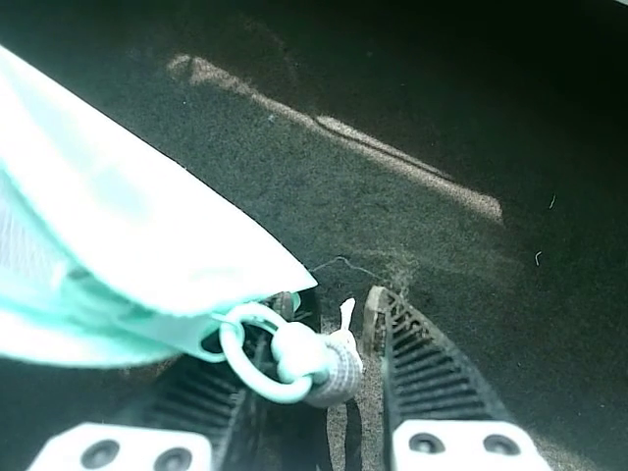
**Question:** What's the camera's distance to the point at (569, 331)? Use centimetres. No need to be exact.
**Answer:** Its depth is about 25 centimetres.

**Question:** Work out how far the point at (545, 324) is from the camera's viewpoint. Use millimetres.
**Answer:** That's 247 millimetres.

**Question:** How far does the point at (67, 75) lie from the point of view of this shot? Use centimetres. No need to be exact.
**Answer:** Close to 27 centimetres.

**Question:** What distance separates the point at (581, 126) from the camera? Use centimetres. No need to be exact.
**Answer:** About 27 centimetres from the camera.

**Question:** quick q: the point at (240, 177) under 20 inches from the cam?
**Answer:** yes

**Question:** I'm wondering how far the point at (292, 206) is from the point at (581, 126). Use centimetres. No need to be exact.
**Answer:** Somewhere around 18 centimetres.

